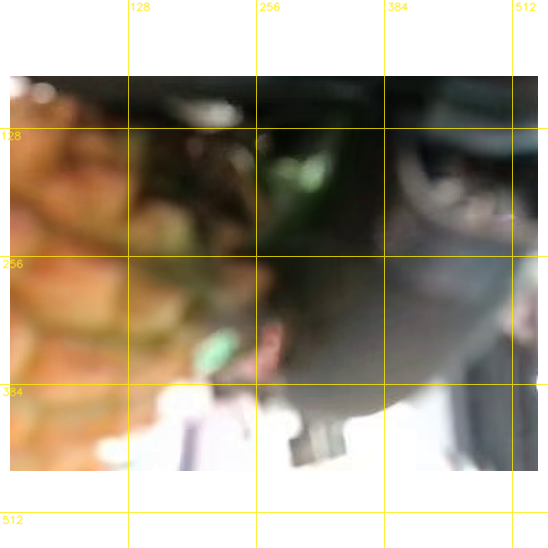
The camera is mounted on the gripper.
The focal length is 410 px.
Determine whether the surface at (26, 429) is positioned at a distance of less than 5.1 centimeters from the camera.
Nope

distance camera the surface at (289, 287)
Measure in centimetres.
Approx. 7.7 centimeters

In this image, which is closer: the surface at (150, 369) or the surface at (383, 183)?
The surface at (383, 183)

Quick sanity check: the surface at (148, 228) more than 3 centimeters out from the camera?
Yep

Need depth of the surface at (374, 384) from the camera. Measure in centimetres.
Approx. 7.7 centimeters

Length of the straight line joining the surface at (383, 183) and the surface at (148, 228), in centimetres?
Approx. 4.0 centimeters

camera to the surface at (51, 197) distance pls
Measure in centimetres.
Approx. 6.6 centimeters

